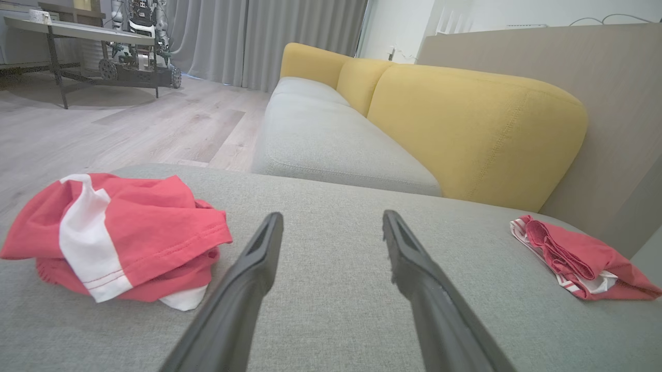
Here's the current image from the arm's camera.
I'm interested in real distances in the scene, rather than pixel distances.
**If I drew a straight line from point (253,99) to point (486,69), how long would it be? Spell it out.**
Two hundred forty-seven centimetres

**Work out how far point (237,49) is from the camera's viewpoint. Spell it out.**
Three hundred twenty-nine centimetres

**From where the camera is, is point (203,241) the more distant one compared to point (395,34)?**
No

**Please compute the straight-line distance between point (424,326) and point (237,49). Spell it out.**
Three hundred ninety-nine centimetres

